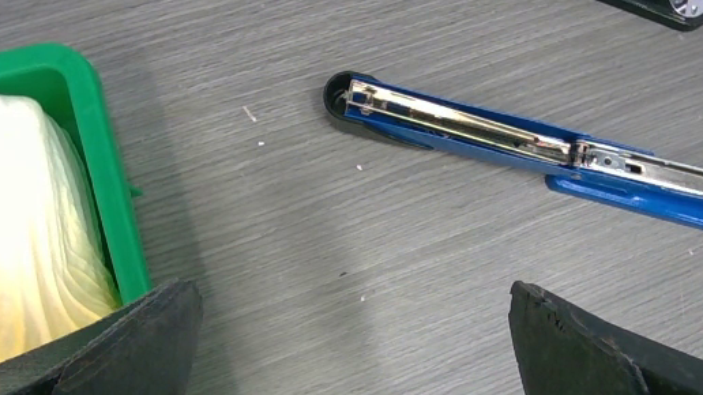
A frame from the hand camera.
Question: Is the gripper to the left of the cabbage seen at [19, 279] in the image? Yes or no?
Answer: No

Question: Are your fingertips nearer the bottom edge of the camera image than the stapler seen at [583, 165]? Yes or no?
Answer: Yes

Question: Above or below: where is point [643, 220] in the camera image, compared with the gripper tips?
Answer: Above

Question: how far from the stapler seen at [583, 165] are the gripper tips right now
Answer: 19.3 cm

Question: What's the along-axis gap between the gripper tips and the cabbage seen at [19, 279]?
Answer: 3.3 cm

